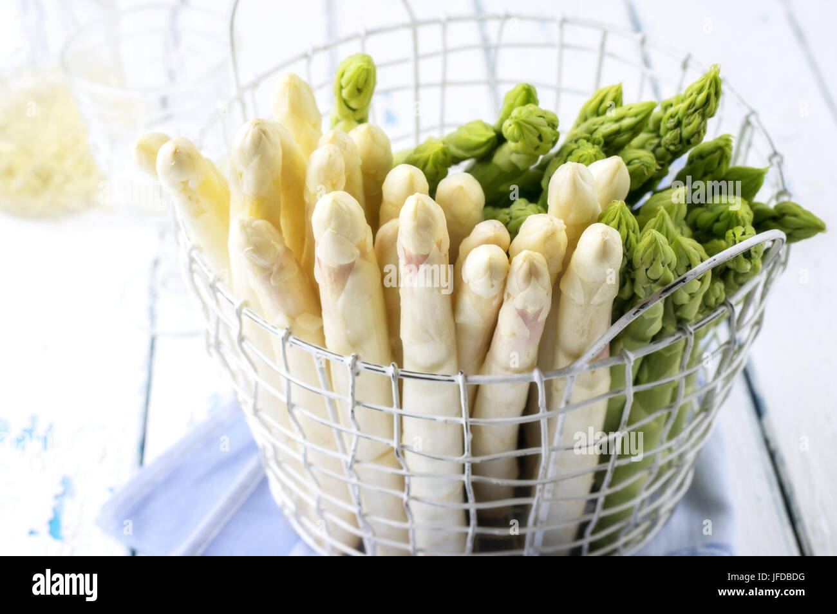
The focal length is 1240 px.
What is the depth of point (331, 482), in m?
0.50
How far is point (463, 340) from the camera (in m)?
0.45
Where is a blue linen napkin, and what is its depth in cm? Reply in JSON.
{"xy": [253, 522], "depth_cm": 54.7}
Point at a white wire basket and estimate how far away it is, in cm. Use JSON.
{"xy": [335, 465], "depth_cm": 49.2}
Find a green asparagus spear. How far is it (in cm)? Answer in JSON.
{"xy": [658, 392], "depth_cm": 47.0}
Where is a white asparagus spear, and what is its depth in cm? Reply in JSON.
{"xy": [244, 206], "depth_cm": 44.4}
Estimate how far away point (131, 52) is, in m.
0.73
